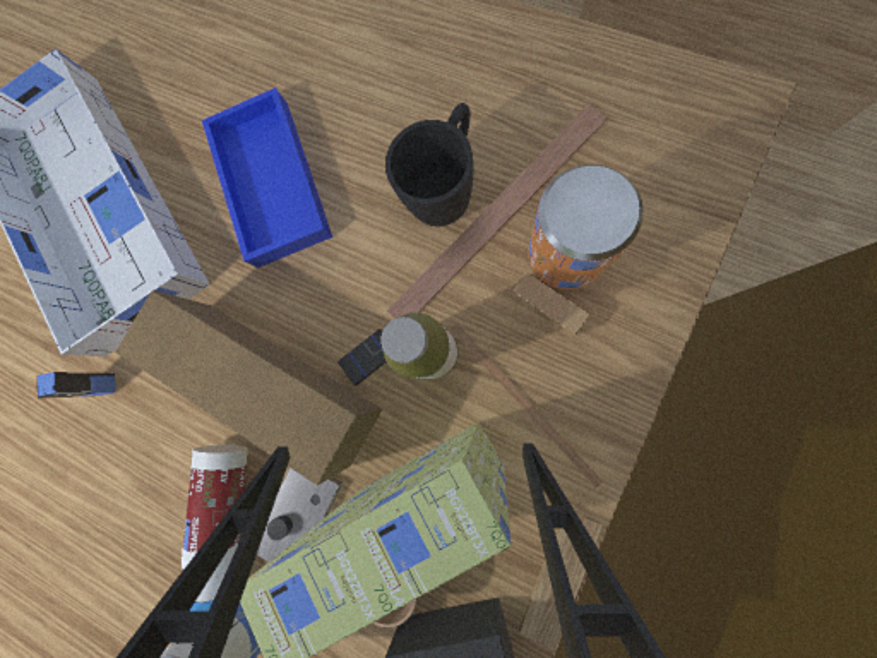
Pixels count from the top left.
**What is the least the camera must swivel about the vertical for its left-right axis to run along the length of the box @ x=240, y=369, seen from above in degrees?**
30°

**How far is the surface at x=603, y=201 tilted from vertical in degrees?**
90°

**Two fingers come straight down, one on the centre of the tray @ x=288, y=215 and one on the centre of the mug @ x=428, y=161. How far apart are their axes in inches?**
7 in

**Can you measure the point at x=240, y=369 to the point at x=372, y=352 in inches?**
5 in

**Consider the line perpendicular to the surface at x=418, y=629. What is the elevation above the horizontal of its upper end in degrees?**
0°

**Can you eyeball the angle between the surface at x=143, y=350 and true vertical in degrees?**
90°

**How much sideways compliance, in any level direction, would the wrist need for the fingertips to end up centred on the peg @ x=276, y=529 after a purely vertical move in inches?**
8 in

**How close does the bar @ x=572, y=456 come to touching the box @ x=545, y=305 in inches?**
2 in

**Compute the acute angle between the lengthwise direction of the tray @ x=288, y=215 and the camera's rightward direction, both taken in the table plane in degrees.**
70°

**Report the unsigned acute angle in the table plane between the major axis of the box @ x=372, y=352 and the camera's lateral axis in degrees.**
38°

